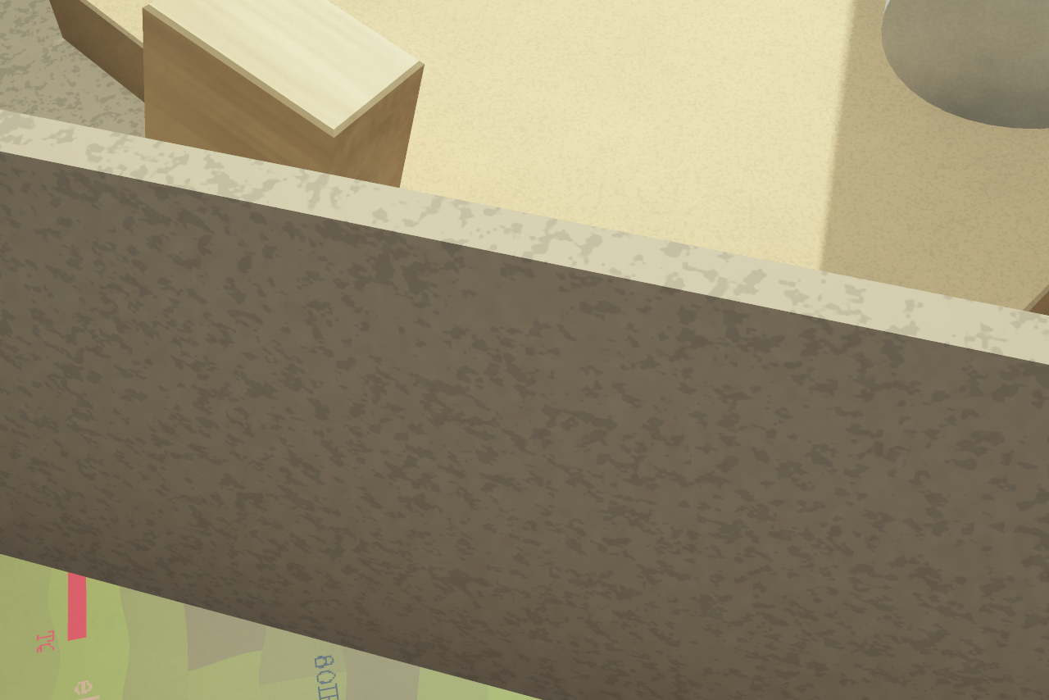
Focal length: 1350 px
For this image, determine the depth of point column 542, row 188. (Unit: centimetres)
Answer: Around 29.1cm
What is the depth value of the block at column 279, row 85 in centimetres?
Answer: Around 24.0cm
how far the block at column 279, row 85 from point column 475, row 353
(Unit: centimetres)
Answer: Around 9.3cm
Can you tell me which is farther away, point column 102, row 296 or point column 765, row 399?
Answer: Point column 102, row 296
Looking at this photo, is point column 1029, row 479 or point column 568, row 697 farther from where the picture was taken?
Answer: Point column 568, row 697
Compute the depth of point column 475, row 353 in camera coordinates. (Unit: centimetres)
Answer: Around 17.0cm
Depth of point column 433, row 208 from the viewer in centimetres?
Answer: Around 15.8cm
